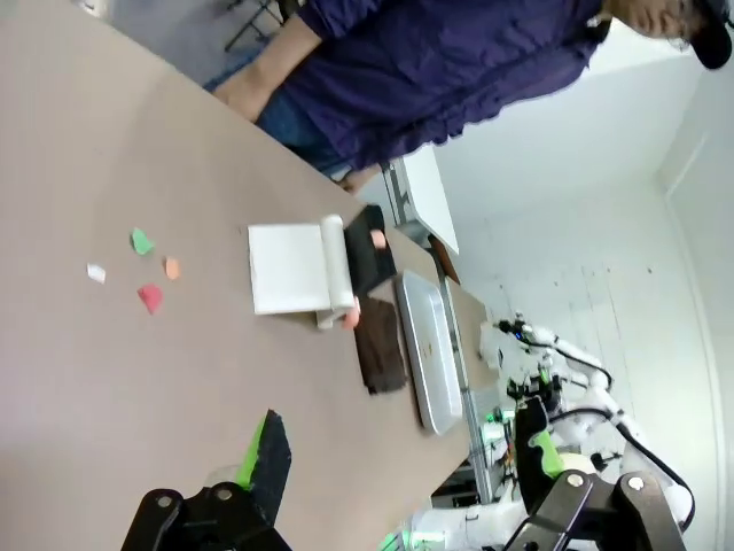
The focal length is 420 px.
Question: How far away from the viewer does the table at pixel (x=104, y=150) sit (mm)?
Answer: Close to 297 mm.

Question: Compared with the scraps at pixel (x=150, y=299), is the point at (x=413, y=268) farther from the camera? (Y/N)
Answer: Y

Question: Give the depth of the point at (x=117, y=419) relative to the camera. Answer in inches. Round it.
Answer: I'd say 10 in.

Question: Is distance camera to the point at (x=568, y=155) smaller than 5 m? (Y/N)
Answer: Y

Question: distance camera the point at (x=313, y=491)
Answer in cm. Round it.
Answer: It's 44 cm away.

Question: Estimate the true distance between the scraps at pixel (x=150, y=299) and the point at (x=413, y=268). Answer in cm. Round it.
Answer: Estimated: 79 cm.

